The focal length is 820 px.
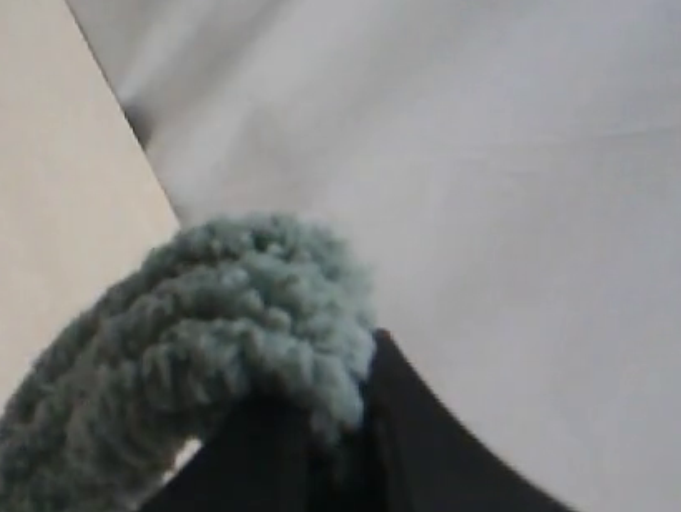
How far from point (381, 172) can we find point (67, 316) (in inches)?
9.01

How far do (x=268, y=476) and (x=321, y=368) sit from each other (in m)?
0.023

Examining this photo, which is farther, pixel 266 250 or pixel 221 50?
pixel 221 50

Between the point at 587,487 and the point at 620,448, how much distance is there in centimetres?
2.9

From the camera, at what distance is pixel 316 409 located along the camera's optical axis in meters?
0.095

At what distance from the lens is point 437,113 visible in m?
0.536

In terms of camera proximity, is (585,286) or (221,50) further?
(221,50)

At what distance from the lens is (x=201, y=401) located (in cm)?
10.5

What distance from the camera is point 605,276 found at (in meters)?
0.485

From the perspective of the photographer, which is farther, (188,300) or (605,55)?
(605,55)

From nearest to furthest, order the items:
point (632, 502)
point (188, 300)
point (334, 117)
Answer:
point (188, 300) → point (632, 502) → point (334, 117)

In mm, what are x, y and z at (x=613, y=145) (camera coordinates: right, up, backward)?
(159, 65, -486)

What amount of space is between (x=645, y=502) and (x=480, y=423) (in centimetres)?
9.5

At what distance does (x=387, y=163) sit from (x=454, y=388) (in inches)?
6.04

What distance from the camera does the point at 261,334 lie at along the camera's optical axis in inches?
4.10

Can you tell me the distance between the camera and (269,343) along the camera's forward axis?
0.102m

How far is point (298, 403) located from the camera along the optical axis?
0.094 meters

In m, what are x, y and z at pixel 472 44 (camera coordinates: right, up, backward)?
(0.084, 0.135, -0.520)

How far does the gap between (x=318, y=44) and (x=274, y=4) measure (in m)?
0.043

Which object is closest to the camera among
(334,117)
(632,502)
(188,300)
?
(188,300)

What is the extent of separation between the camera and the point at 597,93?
489 millimetres

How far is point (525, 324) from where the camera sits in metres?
0.503

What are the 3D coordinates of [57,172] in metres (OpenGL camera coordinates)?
(-0.208, 0.061, -0.589)
